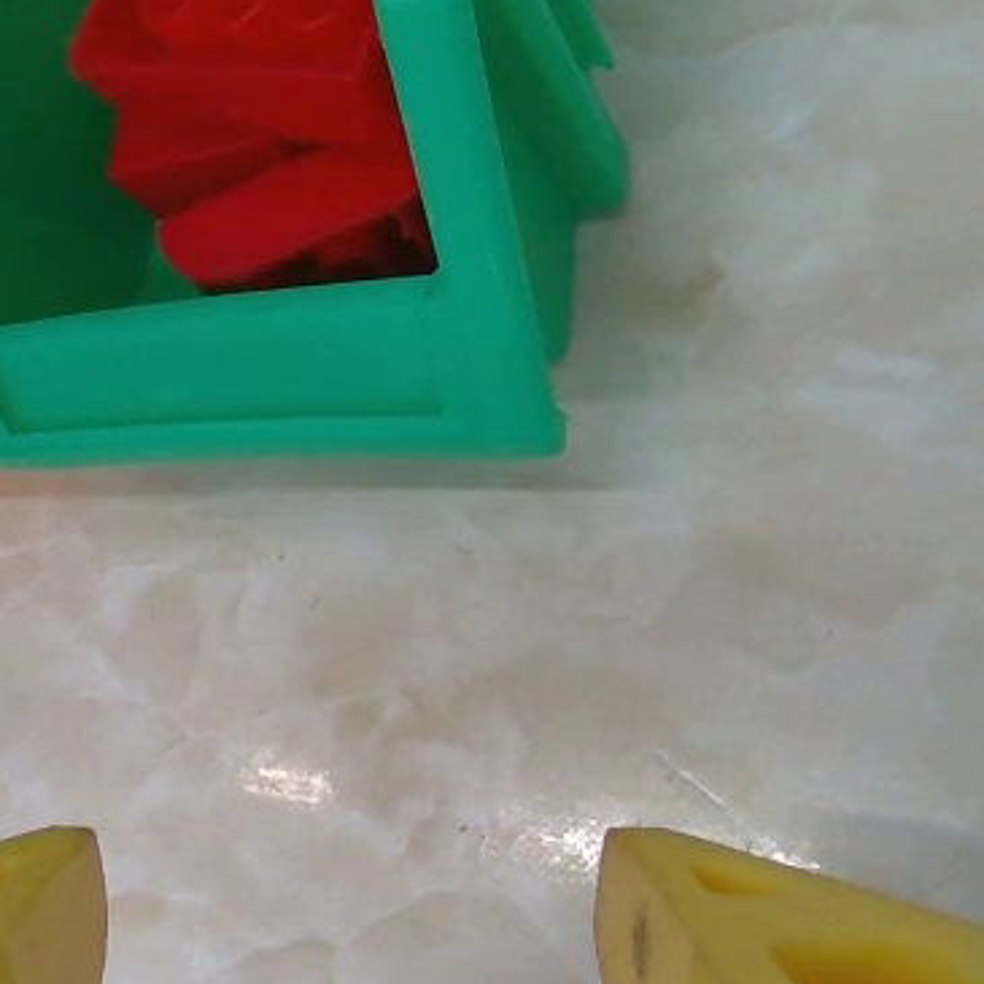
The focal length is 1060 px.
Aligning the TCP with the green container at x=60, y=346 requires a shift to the left.
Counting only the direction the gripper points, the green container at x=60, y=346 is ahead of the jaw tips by 0.108 m.
